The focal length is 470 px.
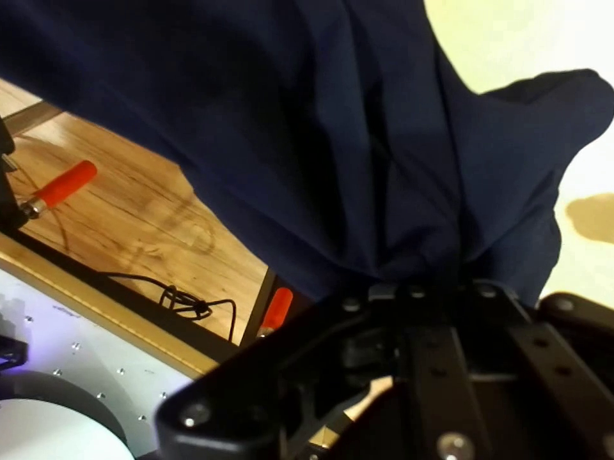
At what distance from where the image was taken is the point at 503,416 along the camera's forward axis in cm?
8.3

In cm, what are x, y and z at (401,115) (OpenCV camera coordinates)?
(2.9, -3.5, 14.2)

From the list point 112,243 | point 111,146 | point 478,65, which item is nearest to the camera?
point 478,65

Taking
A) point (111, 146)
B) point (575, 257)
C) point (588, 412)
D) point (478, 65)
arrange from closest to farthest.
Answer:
point (588, 412) → point (478, 65) → point (575, 257) → point (111, 146)

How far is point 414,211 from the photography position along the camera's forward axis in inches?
5.54

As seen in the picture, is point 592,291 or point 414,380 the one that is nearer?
point 414,380

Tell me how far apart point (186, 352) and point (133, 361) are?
0.04 m

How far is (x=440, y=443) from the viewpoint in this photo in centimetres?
6.8

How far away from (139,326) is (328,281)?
28.8 cm

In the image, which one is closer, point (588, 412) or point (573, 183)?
point (588, 412)

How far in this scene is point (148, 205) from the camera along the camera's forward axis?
1.21 m

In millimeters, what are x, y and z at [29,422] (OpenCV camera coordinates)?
(-229, 160, 408)

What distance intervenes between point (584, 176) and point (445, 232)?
522 millimetres

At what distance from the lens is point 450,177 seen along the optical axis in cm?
14.0

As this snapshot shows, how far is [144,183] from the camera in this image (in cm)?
117.8

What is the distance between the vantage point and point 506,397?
8.9 centimetres

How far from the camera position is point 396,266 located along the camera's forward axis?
0.468ft

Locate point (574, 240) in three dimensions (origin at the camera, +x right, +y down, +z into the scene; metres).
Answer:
(0.358, 0.014, 0.603)

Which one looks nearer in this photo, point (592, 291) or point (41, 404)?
point (41, 404)

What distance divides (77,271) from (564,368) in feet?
1.31

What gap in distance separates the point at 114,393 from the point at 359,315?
367 millimetres

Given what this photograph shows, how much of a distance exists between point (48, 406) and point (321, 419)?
39.2cm

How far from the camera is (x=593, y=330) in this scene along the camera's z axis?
10.7cm
